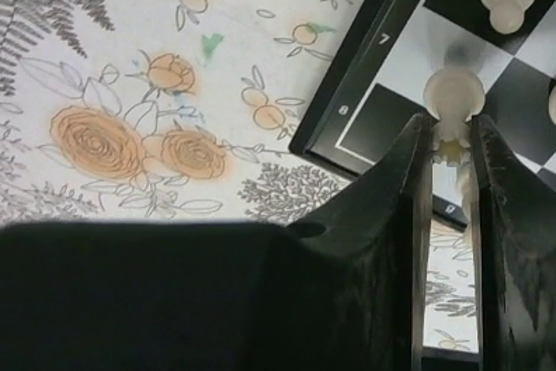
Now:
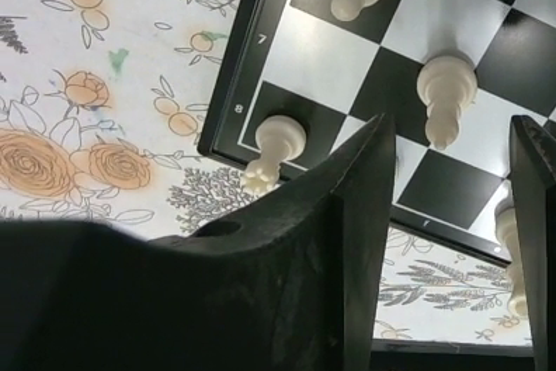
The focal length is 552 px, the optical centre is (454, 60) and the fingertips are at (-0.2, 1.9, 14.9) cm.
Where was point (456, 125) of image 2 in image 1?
out of view
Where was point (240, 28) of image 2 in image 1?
[362, 26]
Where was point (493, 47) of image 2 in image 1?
out of view
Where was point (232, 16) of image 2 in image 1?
[347, 9]
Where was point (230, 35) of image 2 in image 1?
[347, 32]
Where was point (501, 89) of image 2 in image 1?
out of view
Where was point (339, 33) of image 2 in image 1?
[470, 39]
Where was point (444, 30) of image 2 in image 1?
out of view
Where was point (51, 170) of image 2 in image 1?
[120, 153]
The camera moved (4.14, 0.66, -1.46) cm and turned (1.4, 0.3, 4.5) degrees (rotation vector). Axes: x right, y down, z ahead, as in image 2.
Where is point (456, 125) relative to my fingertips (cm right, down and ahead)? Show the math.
Same point in image 1: out of view, so can't triangulate
Depth: about 16.0 cm
Right of the camera = (x - centre x) * depth / focal length = (456 - 454) * 16.0 / 552 = 0.1 cm
Down from the camera = (y - centre y) * depth / focal length = (125 - 60) * 16.0 / 552 = 1.9 cm
From the fingertips = (right, down, depth) - fingertips = (0.1, 1.9, 16.0) - (-0.2, 1.9, 14.9) = (0.3, 0.0, 1.1) cm
Would closing now pinch that exact spot? maybe
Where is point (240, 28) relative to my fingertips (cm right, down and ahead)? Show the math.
Same point in image 1: (362, 26)
Lens distortion: small
With the camera's turn undone = (362, 26) rotated by (-1.4, -0.3, -4.5) degrees = (357, 47)
Disparity in x = 357 - 240 = 117 px
Pixels from centre = 357 - 454 = -97 px
Depth = (focal length * move right - pixels from centre * move ahead) / disparity = (552 * 4.14 - (-97) * (-1.46)) / 117 = (2285.28 - 141.62) / 117 = 2143.66 / 117 = 18.3 cm
Right of the camera = (x - centre x) * depth / focal length = (240 - 454) * 18.3 / 552 = -7.1 cm
Down from the camera = (y - centre y) * depth / focal length = (28 - 60) * 18.3 / 552 = -1.1 cm
From the fingertips = (right, down, depth) - fingertips = (-7.1, -1.1, 18.3) - (-0.2, 1.9, 14.9) = (-6.9, -3.0, 3.4) cm
Would closing now pinch that exact spot? no
